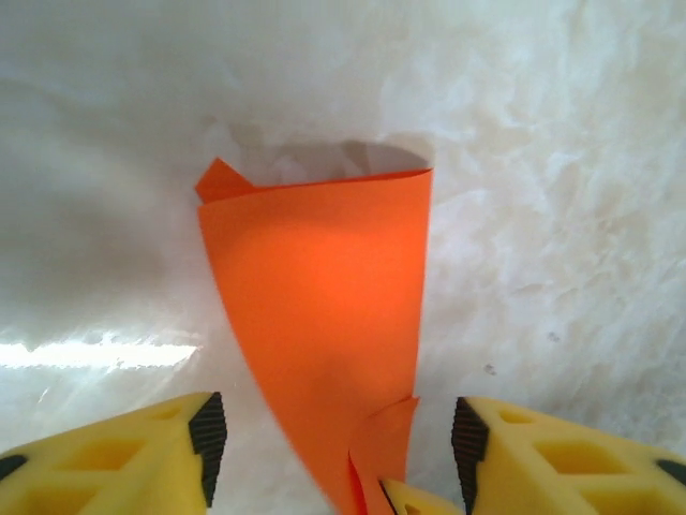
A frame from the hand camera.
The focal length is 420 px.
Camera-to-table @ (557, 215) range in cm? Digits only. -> 21
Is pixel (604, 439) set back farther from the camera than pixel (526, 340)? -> No.
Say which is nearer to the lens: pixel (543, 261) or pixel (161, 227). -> pixel (161, 227)
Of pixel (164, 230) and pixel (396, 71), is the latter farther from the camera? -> Yes.
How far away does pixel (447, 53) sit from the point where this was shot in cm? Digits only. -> 14
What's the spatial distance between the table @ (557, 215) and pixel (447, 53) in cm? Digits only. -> 11
